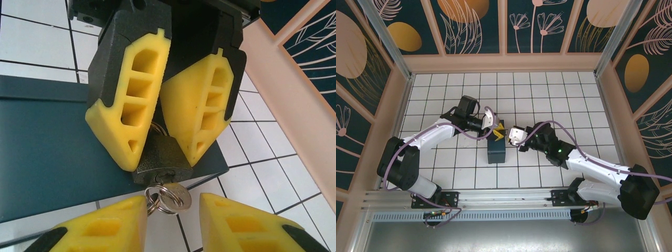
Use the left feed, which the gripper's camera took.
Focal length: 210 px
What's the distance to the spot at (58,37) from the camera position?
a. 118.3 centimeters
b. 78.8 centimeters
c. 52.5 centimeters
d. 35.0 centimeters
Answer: d. 35.0 centimeters
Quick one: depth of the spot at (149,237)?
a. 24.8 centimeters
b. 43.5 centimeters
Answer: a. 24.8 centimeters
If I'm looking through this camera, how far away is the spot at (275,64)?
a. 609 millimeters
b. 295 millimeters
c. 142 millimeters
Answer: a. 609 millimeters
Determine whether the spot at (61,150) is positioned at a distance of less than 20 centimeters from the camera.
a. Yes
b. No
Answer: a. Yes
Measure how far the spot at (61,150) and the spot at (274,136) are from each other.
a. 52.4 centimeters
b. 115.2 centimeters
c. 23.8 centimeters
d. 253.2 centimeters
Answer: a. 52.4 centimeters
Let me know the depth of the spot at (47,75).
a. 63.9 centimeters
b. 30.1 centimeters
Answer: b. 30.1 centimeters
